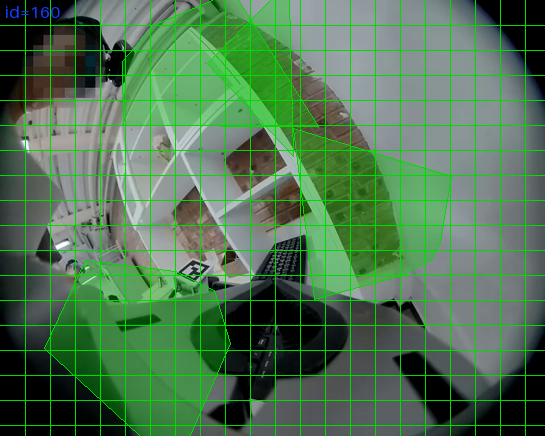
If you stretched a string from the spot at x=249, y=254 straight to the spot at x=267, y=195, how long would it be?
roughly 32.6 cm

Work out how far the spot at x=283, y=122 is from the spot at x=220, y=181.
roughly 40.1 cm

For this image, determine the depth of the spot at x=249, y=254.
roughly 43.7 cm

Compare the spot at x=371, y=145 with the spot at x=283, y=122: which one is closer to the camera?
the spot at x=371, y=145

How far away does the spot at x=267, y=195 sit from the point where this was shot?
roughly 65.1 cm

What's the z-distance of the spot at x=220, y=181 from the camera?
roughly 47.3 cm

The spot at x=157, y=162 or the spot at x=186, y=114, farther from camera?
the spot at x=157, y=162

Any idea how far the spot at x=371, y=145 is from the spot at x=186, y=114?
roughly 83.3 cm

